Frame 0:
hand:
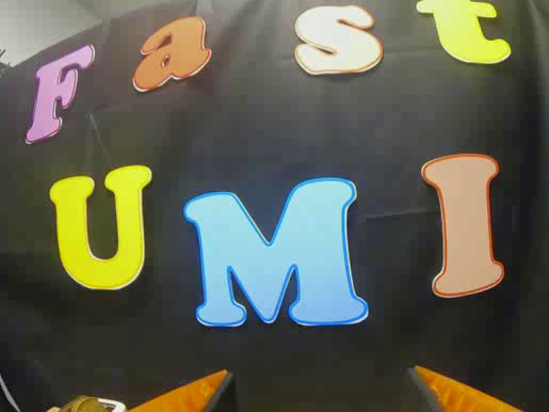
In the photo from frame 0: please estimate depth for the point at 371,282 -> Looks like 574 mm.
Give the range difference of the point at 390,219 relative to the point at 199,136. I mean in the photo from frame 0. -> About -104 mm.
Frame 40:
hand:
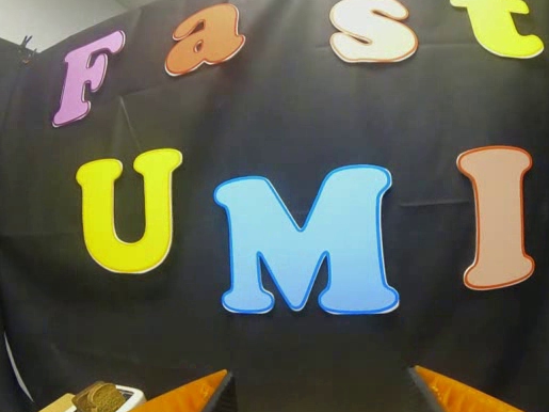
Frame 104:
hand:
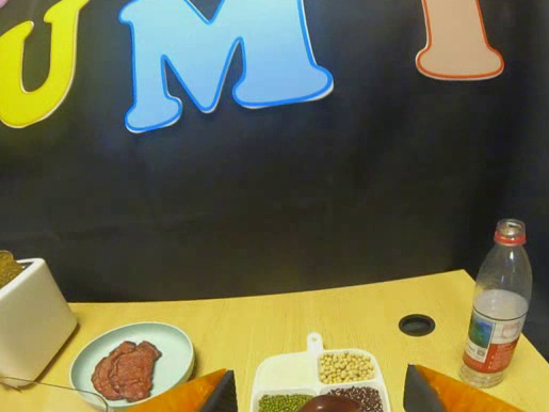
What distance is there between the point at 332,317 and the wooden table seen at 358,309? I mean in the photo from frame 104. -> Just about 44 mm.
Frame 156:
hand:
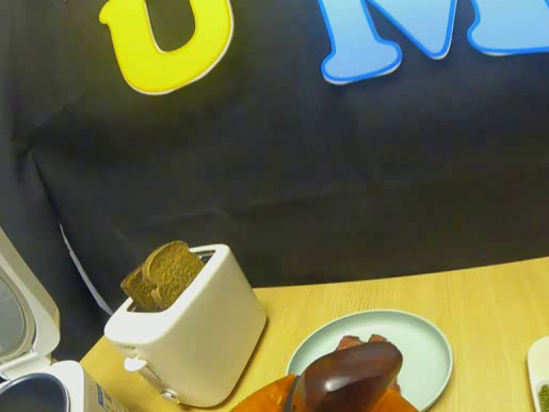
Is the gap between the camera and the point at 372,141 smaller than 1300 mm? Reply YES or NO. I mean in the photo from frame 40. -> YES
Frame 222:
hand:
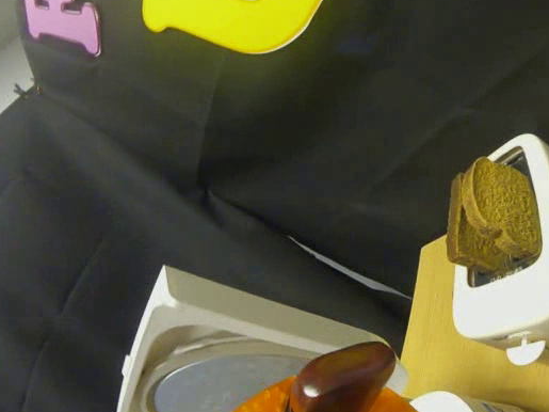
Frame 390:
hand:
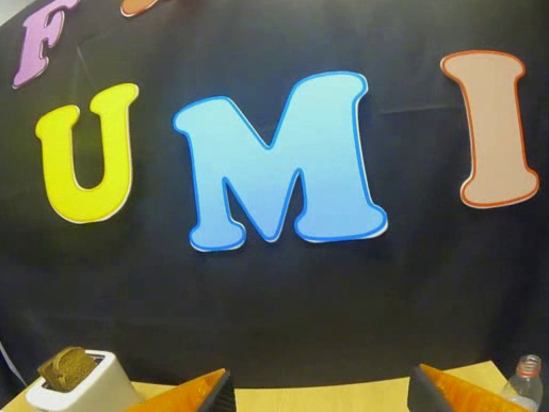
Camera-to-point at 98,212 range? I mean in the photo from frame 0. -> 702 mm or so.
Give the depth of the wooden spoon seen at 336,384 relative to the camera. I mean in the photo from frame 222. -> Around 78 mm.
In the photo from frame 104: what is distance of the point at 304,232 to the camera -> Roughly 511 mm.
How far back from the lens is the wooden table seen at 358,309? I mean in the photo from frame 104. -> 477 mm from the camera.
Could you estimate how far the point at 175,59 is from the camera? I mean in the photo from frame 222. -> Looks like 488 mm.
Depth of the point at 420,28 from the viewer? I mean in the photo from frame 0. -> Somewhere near 639 mm.
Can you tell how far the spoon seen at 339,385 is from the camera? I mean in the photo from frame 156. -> The camera is 78 mm from the spoon seen at 339,385.
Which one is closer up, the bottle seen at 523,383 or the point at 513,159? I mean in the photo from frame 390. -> It looks like the bottle seen at 523,383 is nearer.
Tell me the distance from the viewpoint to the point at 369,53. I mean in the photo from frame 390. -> I'd say 494 mm.
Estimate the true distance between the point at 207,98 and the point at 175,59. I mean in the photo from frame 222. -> Approximately 95 mm.
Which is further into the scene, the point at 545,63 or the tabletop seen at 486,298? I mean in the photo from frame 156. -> That would be the tabletop seen at 486,298.
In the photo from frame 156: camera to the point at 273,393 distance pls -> About 113 mm from the camera.
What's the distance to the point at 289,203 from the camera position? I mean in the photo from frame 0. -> Somewhere near 621 mm.
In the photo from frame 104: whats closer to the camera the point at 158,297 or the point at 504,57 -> That's the point at 504,57.
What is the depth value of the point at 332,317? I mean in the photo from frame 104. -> Roughly 470 mm from the viewpoint.
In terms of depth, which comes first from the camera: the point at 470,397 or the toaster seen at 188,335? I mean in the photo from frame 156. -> The point at 470,397 is nearer the lens.
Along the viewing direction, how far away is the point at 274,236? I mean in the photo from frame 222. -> I'd estimate 788 mm.
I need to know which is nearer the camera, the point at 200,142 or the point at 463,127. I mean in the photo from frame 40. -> The point at 463,127.
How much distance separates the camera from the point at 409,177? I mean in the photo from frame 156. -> The point at 409,177 sits about 417 mm away.
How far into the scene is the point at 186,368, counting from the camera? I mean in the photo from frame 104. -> It's roughly 385 mm from the lens.
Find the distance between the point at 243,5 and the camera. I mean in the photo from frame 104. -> It's roughly 427 mm from the lens.
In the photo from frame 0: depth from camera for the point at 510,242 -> 534 mm from the camera.
